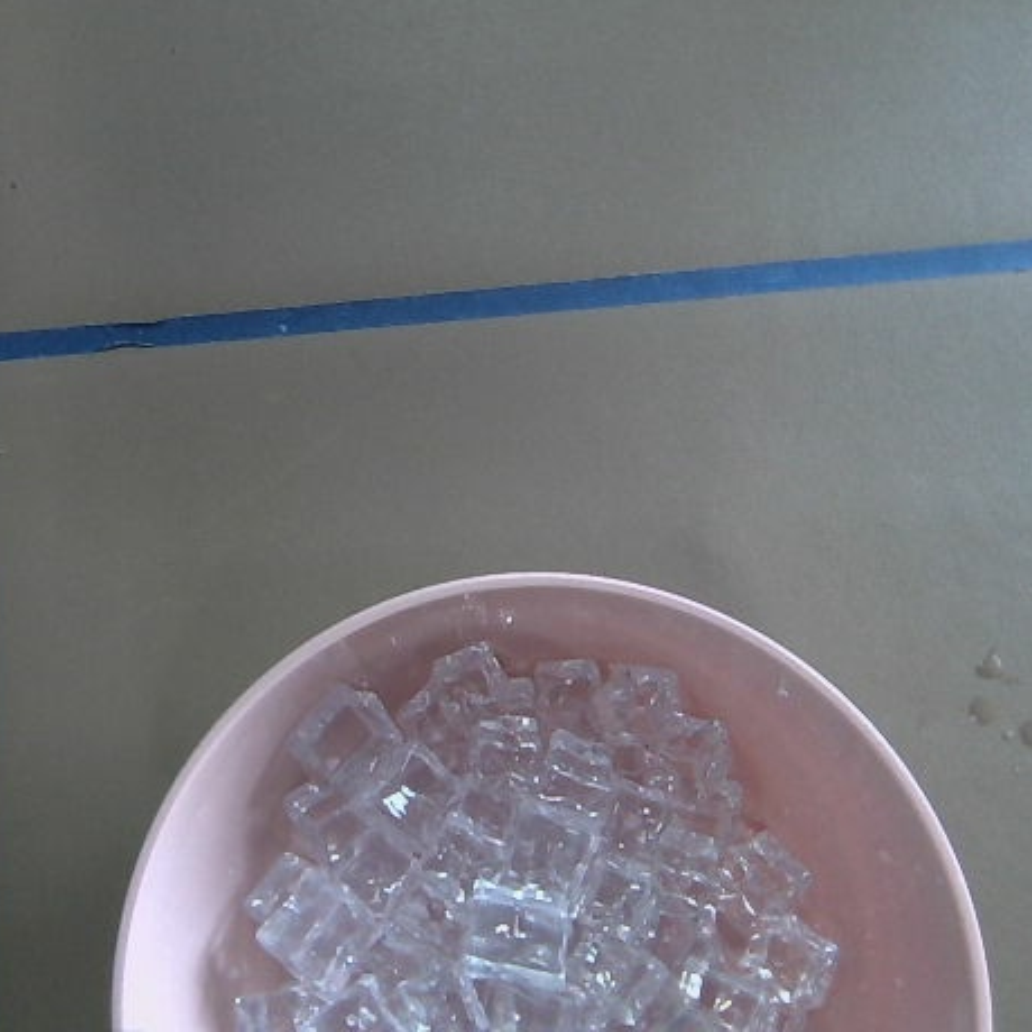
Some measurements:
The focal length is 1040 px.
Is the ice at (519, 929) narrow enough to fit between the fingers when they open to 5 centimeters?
yes
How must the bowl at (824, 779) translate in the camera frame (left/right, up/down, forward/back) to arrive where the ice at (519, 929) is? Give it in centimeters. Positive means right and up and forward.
(-7.7, -5.0, 2.5)
